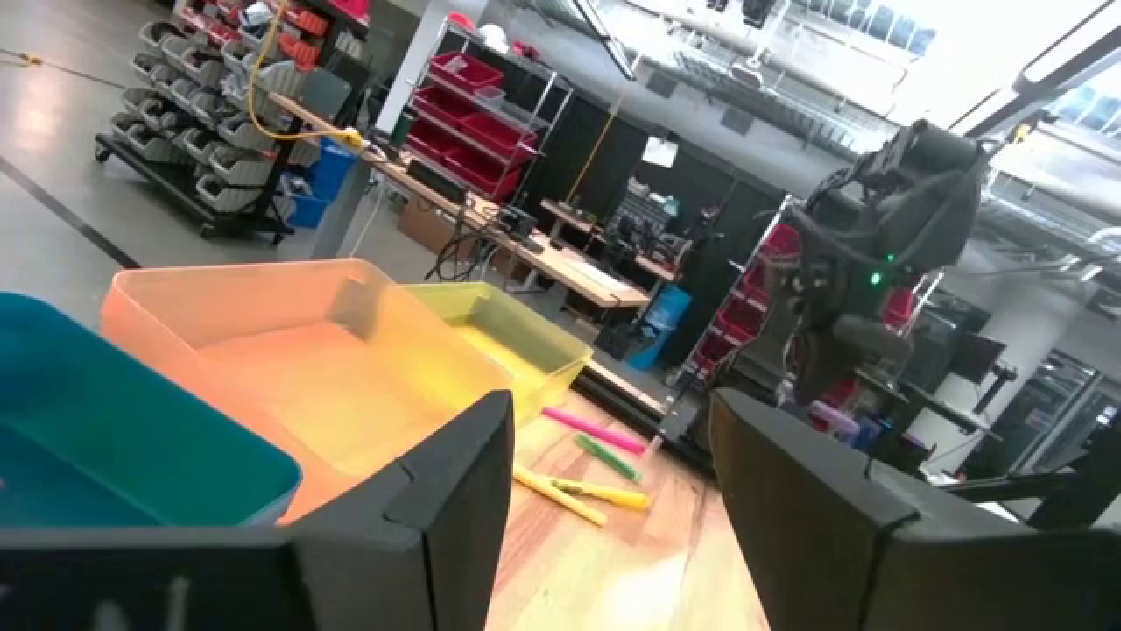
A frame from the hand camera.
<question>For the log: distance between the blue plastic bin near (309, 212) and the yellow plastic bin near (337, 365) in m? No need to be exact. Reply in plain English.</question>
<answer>A straight line from the blue plastic bin near (309, 212) to the yellow plastic bin near (337, 365) would be 3.20 meters long.</answer>
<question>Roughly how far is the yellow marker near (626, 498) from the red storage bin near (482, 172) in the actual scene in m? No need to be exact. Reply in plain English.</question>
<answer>The distance from the yellow marker near (626, 498) to the red storage bin near (482, 172) is 4.91 meters.</answer>
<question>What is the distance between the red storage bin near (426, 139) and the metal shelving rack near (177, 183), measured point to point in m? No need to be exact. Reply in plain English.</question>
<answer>The Euclidean distance from the red storage bin near (426, 139) to the metal shelving rack near (177, 183) measures 2.79 meters.</answer>
